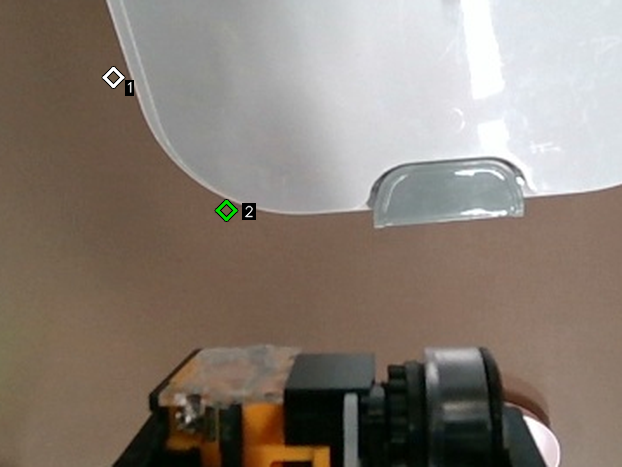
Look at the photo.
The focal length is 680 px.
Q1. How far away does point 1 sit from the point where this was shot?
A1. That's 0.414 m.

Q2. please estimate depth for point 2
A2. It's 0.477 m away.

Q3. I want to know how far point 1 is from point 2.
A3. 0.117 m or so.

